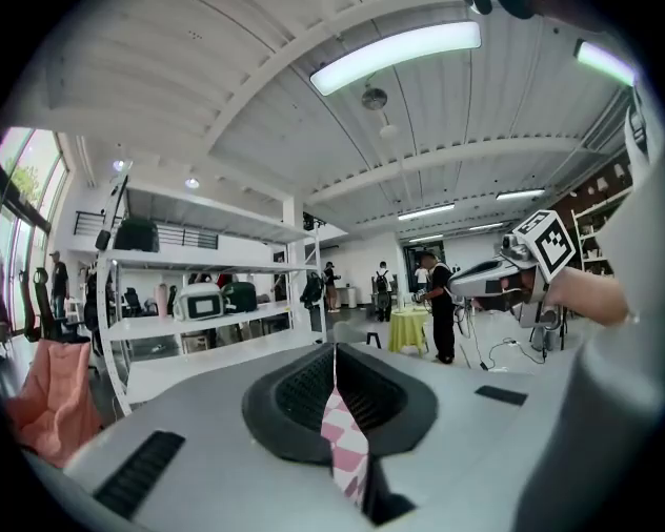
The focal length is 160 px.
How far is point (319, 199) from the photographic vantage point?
2713 mm

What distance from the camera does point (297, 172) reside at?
2221mm

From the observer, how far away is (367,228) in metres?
4.306

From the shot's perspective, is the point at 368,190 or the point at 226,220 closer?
the point at 226,220

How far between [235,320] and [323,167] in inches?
89.62

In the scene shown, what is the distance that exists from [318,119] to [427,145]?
1.515m

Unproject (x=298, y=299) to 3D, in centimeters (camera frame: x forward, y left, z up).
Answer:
(228.0, 50.1, -48.7)

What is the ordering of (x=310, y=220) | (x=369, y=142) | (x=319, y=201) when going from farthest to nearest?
(x=310, y=220), (x=319, y=201), (x=369, y=142)

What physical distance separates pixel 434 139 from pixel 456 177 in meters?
1.184

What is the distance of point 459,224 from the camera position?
4312mm

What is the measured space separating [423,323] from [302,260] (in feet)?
6.312

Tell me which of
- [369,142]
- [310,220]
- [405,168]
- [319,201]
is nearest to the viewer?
[369,142]

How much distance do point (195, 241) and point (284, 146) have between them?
19.486ft

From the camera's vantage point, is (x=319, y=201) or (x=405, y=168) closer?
(x=405, y=168)

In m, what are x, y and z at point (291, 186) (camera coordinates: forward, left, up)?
(2.437, 0.672, 1.321)

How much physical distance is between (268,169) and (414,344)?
3.159 metres

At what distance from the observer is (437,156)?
171.9 cm

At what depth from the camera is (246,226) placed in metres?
1.489

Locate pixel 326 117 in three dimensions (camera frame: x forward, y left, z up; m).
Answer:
(1.315, 0.061, 1.579)

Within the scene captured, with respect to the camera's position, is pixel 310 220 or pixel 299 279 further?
pixel 310 220

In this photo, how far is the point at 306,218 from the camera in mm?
5525

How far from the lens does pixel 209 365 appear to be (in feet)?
3.158

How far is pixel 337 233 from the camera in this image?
4733 millimetres
